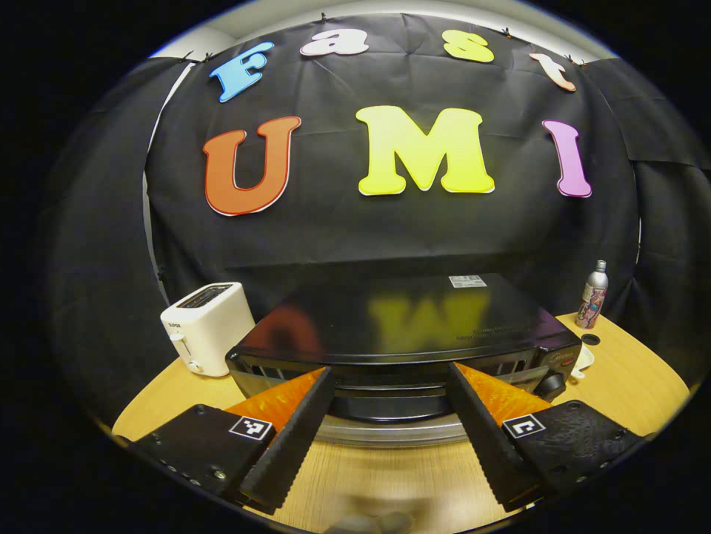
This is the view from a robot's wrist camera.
Of the point at (451, 300) and the point at (326, 182), which one is farther from the camera? Tell me briefly. That's the point at (326, 182).
Along the viewing direction, how far away is the point at (546, 282)? Tell me briefly. Around 489 millimeters.
The point at (212, 345) vs the point at (320, 216), which is nearer the lens? Tell me briefly. The point at (212, 345), by the look of it.
Guess how far the point at (275, 116) is from the lens. Tell me briefly. Approximately 496 millimeters.
the depth at the point at (390, 100)? Tell me briefly. It's about 467 millimeters away.
